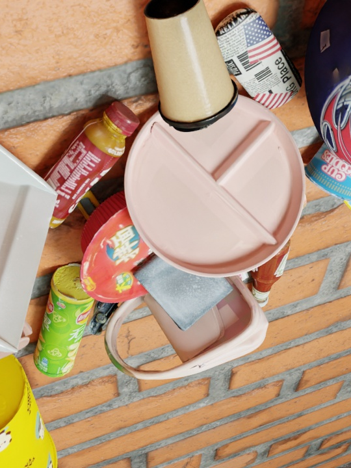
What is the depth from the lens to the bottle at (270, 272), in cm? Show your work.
Edges: (290, 238), (257, 301)
Actual span across the line of sight ≈ 12.6 cm
Apparent span = sqrt((290 - 257)^2 + (301 - 238)^2) = 71 px
Focal length ≈ 600 px
Depth = focal length * actual span / apparent span = 600 * 12.6 / 71 = 106.5 cm
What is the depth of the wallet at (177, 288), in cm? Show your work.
Edges: (152, 255), (204, 314)
Actual span across the line of sight ≈ 11.1 cm
Apparent span = sqrt((204 - 152)^2 + (314 - 255)^2) = 79 px
Depth = focal length * actual span / apparent span = 600 * 11.1 / 79 = 84.3 cm
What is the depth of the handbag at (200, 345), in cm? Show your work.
Edges: (105, 349), (265, 315)
Actual span across the line of sight ≈ 25.0 cm
Apparent span = sqrt((265 - 105)^2 + (349 - 315)^2) = 164 px
Depth = focal length * actual span / apparent span = 600 * 25.0 / 164 = 91.5 cm
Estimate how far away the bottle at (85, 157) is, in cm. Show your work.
Edges: (138, 119), (49, 224)
Actual span across the line of sight ≈ 16.7 cm
Apparent span = sqrt((138 - 49)^2 + (224 - 119)^2) = 138 px
Depth = focal length * actual span / apparent span = 600 * 16.7 / 138 = 72.6 cm
